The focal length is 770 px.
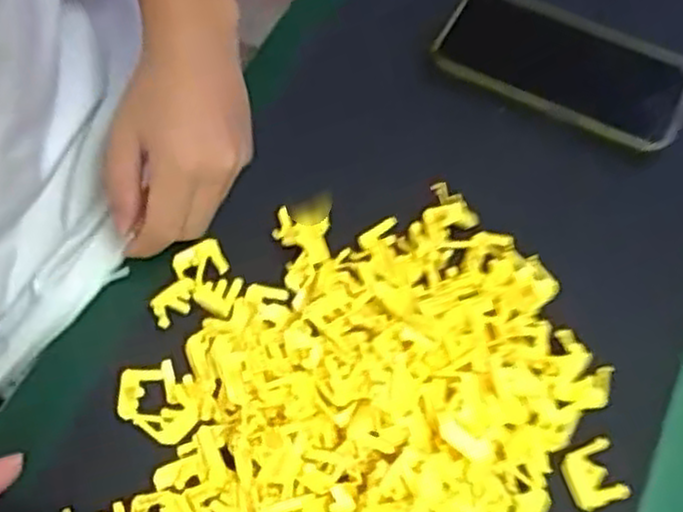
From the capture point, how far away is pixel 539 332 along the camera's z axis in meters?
0.427

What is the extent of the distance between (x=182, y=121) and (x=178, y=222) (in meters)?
0.056

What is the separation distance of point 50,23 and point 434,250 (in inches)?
9.62

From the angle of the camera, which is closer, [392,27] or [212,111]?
[212,111]

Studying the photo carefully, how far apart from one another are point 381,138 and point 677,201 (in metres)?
0.230

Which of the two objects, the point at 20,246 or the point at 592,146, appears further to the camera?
the point at 592,146

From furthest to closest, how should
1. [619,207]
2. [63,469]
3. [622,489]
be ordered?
1. [619,207]
2. [63,469]
3. [622,489]

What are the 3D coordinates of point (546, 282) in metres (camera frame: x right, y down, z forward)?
(0.120, 0.015, 0.447)

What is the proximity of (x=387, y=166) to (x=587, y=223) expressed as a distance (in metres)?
0.166

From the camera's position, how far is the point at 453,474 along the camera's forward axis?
37.7cm

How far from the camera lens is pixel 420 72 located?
0.593 m

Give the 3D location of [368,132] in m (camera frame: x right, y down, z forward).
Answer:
(0.022, -0.099, 0.613)

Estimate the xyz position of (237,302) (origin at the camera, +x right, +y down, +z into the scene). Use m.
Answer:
(-0.060, 0.027, 0.451)

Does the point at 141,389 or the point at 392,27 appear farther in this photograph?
the point at 392,27

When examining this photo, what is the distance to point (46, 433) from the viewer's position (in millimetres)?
442

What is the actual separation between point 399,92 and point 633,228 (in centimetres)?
20.9

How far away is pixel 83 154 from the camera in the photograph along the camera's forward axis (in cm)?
46.4

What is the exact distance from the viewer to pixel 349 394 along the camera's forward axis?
395 millimetres

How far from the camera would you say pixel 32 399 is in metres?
0.449

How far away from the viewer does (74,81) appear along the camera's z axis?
17.64 inches

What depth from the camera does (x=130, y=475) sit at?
437 millimetres

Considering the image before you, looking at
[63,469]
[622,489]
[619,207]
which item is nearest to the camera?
[622,489]

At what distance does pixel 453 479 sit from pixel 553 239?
0.715 feet
